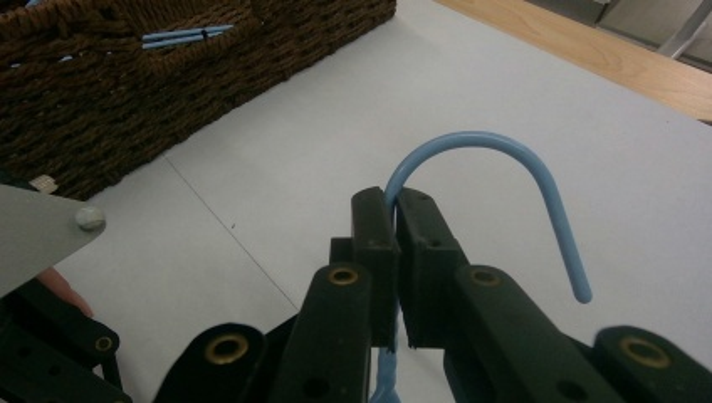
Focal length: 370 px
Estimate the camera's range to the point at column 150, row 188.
It's about 25.2 centimetres away.
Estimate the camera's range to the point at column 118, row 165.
It's about 24.8 centimetres away.
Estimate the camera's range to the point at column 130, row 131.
It's about 24.4 centimetres away.
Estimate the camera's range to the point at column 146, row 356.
It's about 19.2 centimetres away.
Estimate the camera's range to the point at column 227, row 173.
It's about 25.7 centimetres away.
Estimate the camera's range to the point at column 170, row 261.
It's about 22.2 centimetres away.
